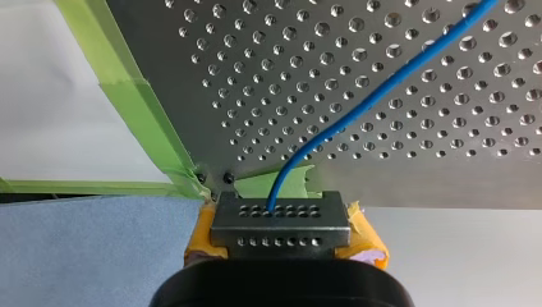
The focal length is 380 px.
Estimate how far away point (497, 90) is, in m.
0.24
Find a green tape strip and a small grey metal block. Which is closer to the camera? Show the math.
Green tape strip: at (88, 18), depth ≈ 26.6 cm
Small grey metal block: at (299, 232), depth ≈ 10.8 cm
Comparison: 10.8 < 26.6
Closer: small grey metal block
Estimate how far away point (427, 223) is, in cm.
36.6
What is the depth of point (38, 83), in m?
0.33
